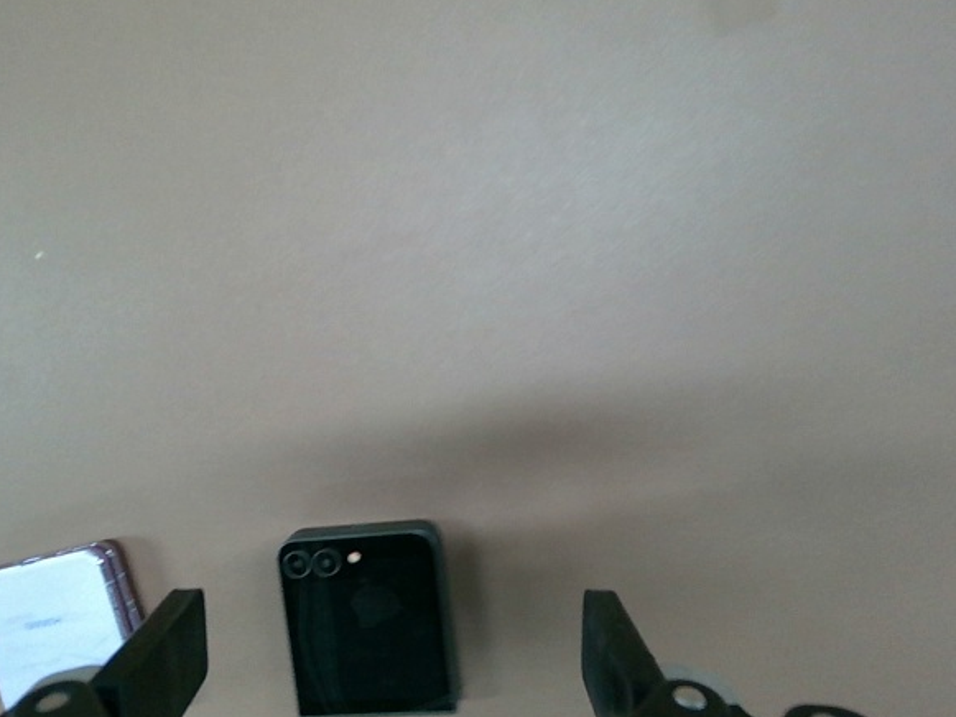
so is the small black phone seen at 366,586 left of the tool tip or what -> Yes.
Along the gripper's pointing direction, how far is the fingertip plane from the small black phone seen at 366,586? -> Approximately 4.1 in.
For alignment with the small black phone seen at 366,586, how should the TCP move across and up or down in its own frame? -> Left 0.8 in, then down 1.7 in.
